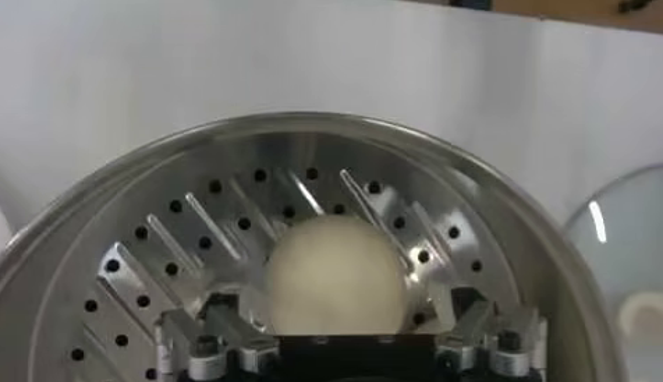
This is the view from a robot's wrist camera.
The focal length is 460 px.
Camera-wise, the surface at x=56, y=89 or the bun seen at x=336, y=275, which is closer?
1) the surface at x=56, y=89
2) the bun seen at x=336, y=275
2)

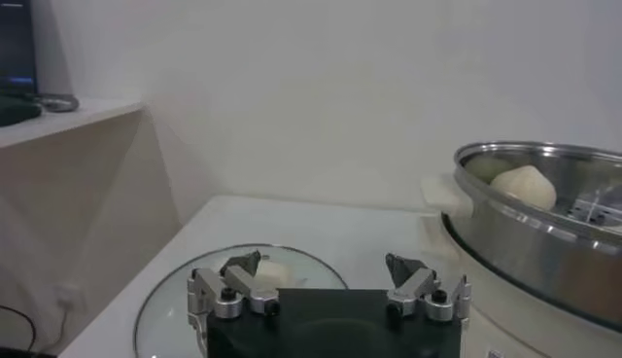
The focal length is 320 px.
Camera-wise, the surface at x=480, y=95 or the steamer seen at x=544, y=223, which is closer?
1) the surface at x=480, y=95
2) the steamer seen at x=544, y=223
2)

